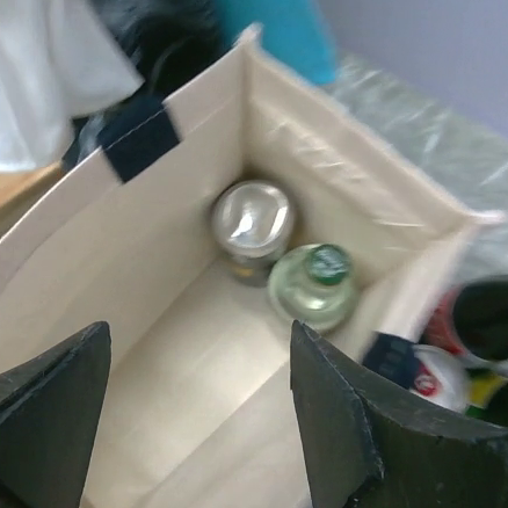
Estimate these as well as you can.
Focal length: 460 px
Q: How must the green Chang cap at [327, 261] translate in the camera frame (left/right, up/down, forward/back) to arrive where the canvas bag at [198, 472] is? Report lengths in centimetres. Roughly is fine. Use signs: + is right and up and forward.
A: -8, -18, 11
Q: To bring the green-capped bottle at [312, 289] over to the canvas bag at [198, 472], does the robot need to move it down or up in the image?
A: down
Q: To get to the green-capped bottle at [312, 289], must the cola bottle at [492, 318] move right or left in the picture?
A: left
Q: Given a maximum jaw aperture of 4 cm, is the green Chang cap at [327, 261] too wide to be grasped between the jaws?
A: No
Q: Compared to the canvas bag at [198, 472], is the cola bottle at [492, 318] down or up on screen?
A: up
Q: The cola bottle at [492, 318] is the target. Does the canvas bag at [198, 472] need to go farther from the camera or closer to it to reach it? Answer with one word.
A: closer
